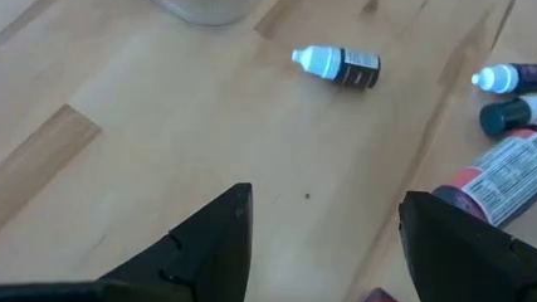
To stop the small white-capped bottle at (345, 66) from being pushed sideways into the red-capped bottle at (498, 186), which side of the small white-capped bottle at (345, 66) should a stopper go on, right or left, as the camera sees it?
right

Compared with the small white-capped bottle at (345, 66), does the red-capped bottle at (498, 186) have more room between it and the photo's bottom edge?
no

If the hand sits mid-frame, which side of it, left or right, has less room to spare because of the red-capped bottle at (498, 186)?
right

